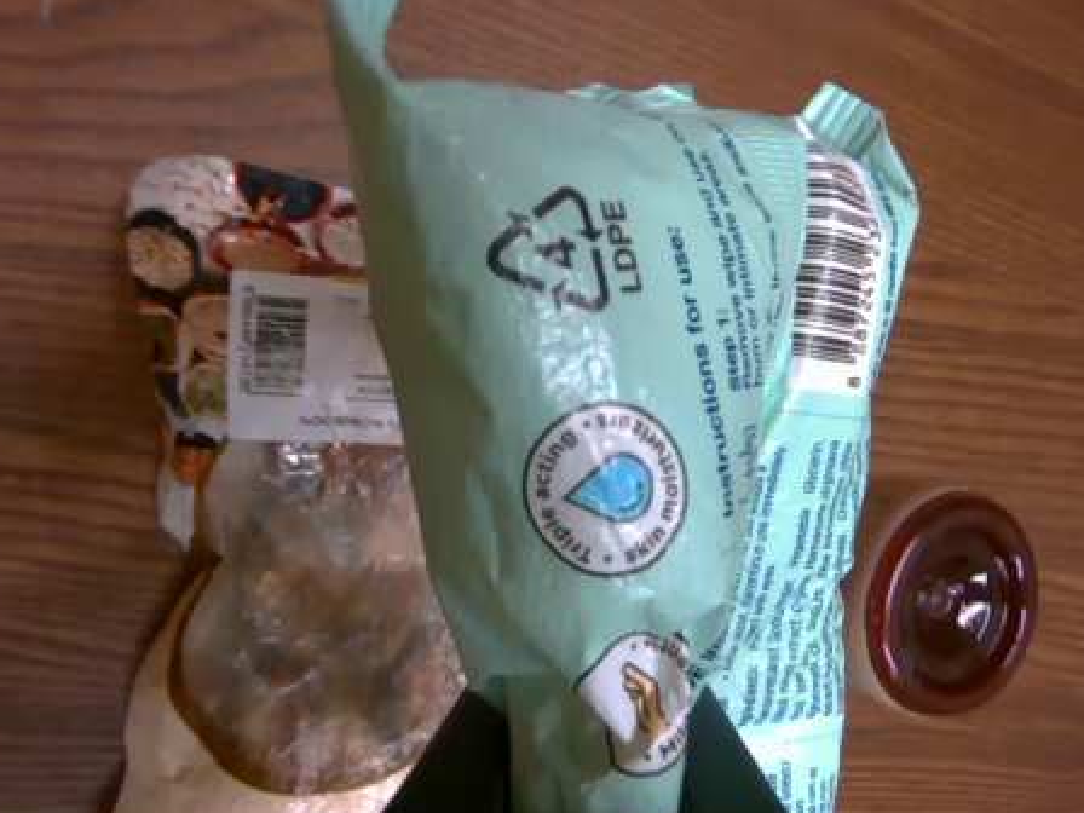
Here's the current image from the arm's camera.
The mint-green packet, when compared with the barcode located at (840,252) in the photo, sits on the left.
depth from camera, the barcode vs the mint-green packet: farther
